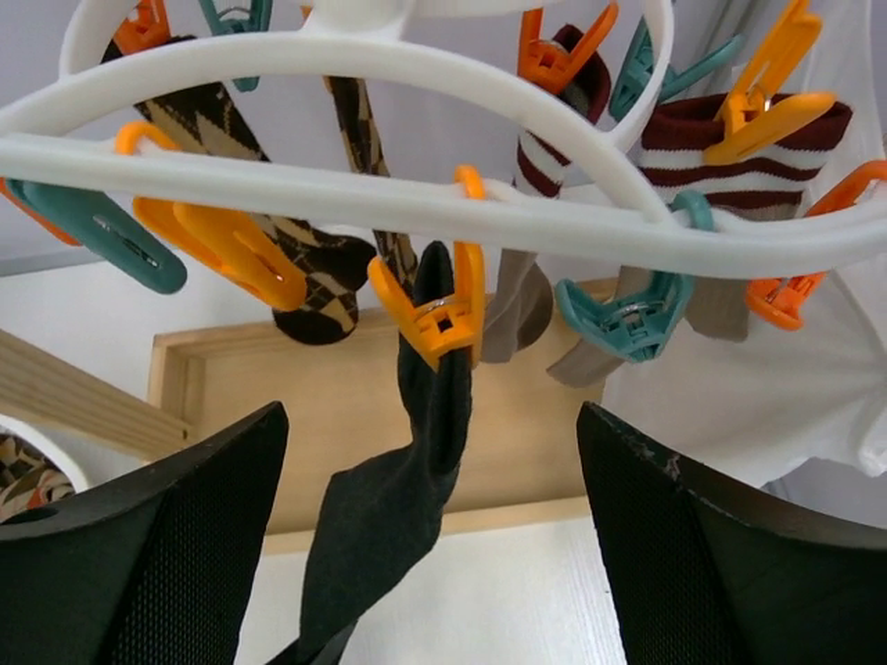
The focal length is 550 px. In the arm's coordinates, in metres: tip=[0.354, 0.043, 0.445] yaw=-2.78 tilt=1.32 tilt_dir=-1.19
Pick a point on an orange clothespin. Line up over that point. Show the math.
Orange clothespin: pixel (448, 324)
Going straight down, the gripper lands at: (458, 545)
Gap right in the picture ≈ 0.005 m
Gap up in the picture ≈ 0.021 m
Picture right, in the arm's axes = (cos(yaw), sin(yaw)) = (cos(-2.78), sin(-2.78)) = (-0.935, -0.354)
Picture up, in the arm's axes = (-sin(yaw), cos(yaw)) = (0.354, -0.935)
Move = gap right · picture right + gap up · picture up = 0.005 · (-0.935, -0.354) + 0.021 · (0.354, -0.935) = (0.003, -0.021) m
Target = tip + move = (0.354, 0.043) + (0.003, -0.021) = (0.357, 0.022) m
Distance to move = √(0.003² + (-0.021)²) = 0.021 m
Lined up before the move (within 0.02 m)? 0.021 ≥ 0.02, so no
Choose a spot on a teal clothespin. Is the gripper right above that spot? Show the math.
Teal clothespin: pixel (88, 215)
Going straight down, the gripper lands at: (458, 545)
Gap right in the picture ≈ -0.097 m
Gap up in the picture ≈ 0.051 m
Picture right, in the arm's axes = (cos(yaw), sin(yaw)) = (cos(-2.78), sin(-2.78)) = (-0.935, -0.354)
Picture up, in the arm's axes = (-sin(yaw), cos(yaw)) = (0.354, -0.935)
Move = gap right · picture right + gap up · picture up = -0.097 · (-0.935, -0.354) + 0.051 · (0.354, -0.935) = (0.109, -0.013) m
Target = tip + move = (0.354, 0.043) + (0.109, -0.013) = (0.463, 0.030) m
Distance to move = √(0.109² + (-0.013)²) = 0.110 m
Lined up (within 0.02 m)? 0.110 ≥ 0.02, so no
